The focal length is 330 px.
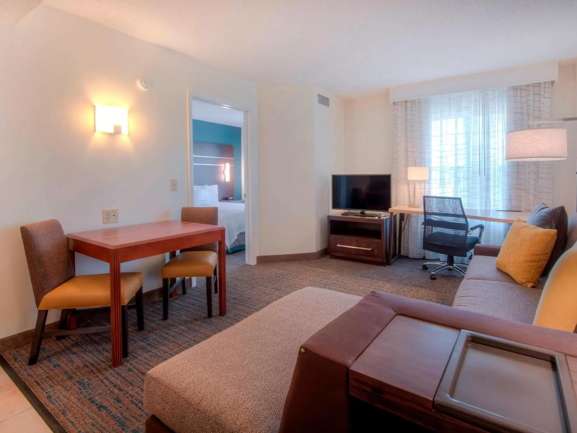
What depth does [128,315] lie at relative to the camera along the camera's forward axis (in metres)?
2.76

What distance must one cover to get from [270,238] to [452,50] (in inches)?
116

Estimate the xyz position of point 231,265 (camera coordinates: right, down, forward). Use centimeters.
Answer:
(-76, 65, 433)

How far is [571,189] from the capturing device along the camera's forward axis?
3.74 metres

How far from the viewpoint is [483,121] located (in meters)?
4.11

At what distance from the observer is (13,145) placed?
2184 mm

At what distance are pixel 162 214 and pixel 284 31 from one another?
2.00 meters

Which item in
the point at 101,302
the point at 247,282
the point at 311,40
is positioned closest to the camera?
the point at 101,302

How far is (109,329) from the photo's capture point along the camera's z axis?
2.10m

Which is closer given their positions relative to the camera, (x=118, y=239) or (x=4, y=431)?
(x=4, y=431)

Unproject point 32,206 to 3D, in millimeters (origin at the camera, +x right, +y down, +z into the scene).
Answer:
(-1806, -71, 2293)

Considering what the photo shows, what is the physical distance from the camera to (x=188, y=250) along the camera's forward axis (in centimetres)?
323

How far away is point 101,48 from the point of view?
265 cm

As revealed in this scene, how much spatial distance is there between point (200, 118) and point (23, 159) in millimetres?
4674

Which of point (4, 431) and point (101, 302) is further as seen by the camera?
point (101, 302)

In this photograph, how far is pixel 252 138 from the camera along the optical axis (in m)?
4.20

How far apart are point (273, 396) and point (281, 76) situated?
12.4 feet

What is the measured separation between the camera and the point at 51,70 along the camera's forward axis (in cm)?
236

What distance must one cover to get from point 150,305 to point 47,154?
1496mm

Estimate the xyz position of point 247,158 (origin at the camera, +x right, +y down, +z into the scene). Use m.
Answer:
(-0.53, -0.74, 4.19)

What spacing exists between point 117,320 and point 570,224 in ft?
10.2

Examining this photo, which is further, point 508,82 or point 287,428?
point 508,82

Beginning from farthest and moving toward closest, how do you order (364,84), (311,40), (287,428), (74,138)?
(364,84)
(311,40)
(74,138)
(287,428)
